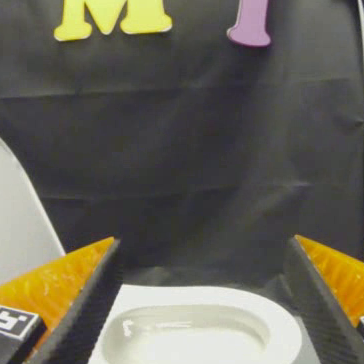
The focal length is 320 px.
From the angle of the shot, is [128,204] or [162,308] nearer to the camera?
[162,308]

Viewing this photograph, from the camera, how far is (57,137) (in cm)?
104.1

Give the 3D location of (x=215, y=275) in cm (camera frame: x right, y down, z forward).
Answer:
(12.5, 44.1, 125.8)

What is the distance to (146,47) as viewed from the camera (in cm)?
93.8

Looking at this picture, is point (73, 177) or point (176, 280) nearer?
point (73, 177)

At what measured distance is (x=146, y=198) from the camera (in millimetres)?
1135

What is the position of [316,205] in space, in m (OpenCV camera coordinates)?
(0.476, 0.114, 1.093)

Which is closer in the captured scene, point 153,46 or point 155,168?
point 153,46

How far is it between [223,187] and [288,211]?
261 millimetres

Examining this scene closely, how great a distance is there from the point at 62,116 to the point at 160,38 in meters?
0.442

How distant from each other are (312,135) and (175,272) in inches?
31.62

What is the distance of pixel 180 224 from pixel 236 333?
0.657 metres

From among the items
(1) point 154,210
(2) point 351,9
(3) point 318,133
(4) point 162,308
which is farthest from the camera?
(1) point 154,210

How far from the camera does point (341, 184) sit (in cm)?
101.7

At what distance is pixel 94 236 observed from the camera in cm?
118.2

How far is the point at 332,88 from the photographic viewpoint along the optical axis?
916 millimetres

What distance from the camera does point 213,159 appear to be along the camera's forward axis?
3.583 ft

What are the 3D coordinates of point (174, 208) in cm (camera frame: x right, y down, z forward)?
(-2.8, 11.0, 115.5)

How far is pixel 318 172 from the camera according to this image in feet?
3.471

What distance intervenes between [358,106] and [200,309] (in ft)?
2.701

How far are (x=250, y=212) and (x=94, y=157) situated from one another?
1.948ft

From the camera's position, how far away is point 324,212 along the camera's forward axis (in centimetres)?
107.6

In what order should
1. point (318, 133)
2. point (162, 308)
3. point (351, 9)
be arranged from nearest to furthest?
point (162, 308) < point (351, 9) < point (318, 133)
